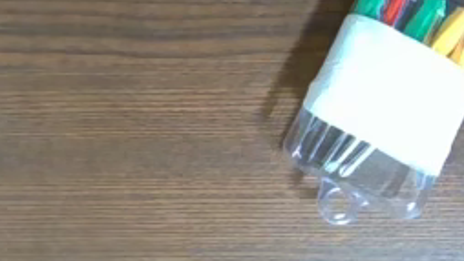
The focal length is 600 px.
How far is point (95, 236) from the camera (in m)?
0.303
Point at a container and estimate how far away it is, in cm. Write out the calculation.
Pixel: (404, 70)
Endpoints: (322, 70), (453, 135)
Size in the image = sqrt((453 - 322)**2 + (135 - 70)**2) = 146 px
Actual size ~ 6.9 cm
Depth = focal length * actual size / size in the image = 600 * 6.9 / 146 = 28.4 cm
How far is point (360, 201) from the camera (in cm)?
29.8
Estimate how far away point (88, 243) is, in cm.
30.2
